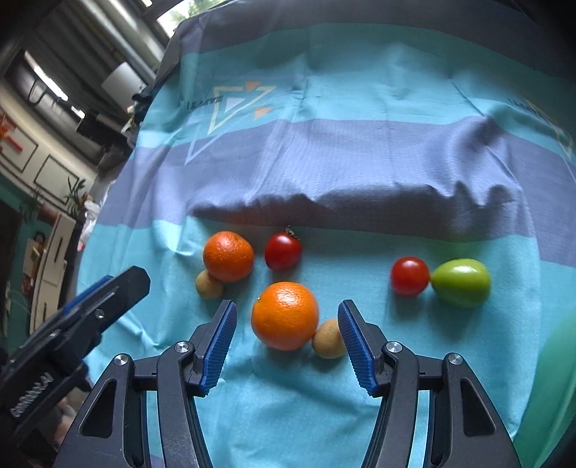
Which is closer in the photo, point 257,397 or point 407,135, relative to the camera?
point 257,397

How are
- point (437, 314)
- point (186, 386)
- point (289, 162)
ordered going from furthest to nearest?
point (289, 162), point (437, 314), point (186, 386)

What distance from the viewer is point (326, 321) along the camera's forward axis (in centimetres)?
13.3

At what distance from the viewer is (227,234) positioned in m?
0.17

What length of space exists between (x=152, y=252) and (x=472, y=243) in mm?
310

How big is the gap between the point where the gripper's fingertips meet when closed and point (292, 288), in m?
0.01

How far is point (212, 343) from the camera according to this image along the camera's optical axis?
8.2 cm

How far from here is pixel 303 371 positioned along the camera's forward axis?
13.7 cm

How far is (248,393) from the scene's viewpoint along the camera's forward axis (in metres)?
0.14

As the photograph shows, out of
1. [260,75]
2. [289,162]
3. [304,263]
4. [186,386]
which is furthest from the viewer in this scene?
[260,75]

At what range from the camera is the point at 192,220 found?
200mm

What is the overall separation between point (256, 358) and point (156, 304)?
0.11 meters

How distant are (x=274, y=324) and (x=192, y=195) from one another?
0.663 ft

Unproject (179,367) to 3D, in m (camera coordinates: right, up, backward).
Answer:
(-0.038, -0.043, -0.064)

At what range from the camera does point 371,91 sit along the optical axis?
22.7 cm

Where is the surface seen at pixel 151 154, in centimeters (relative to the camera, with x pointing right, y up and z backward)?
(-24.5, 16.7, -32.1)

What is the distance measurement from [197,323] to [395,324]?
164mm

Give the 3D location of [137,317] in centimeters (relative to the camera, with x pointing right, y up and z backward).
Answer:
(-16.9, -7.9, -20.2)

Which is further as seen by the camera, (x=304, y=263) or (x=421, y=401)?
(x=304, y=263)

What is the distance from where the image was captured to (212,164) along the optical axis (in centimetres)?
26.9

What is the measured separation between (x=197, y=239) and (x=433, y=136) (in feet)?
0.85

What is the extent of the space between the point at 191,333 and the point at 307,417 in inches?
4.77

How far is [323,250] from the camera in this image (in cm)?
17.1

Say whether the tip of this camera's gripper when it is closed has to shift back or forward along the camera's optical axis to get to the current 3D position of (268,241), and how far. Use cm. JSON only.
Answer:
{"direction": "forward", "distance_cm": 4.3}

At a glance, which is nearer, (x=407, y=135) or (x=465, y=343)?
(x=465, y=343)

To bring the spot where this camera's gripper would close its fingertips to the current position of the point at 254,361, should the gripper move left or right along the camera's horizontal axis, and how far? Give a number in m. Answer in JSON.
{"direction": "left", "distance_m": 0.025}

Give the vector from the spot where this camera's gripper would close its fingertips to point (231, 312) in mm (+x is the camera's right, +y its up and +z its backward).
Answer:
(-30, 2, 18)
